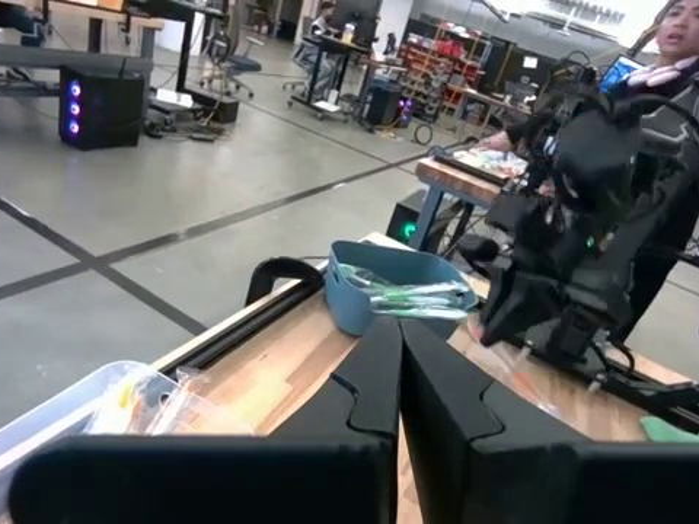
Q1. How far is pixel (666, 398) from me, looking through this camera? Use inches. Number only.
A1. 26.1

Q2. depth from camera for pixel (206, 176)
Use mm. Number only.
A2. 3375

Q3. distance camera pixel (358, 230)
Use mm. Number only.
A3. 3315

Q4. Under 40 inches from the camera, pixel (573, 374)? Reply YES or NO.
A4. YES

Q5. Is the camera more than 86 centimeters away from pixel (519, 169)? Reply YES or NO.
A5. YES

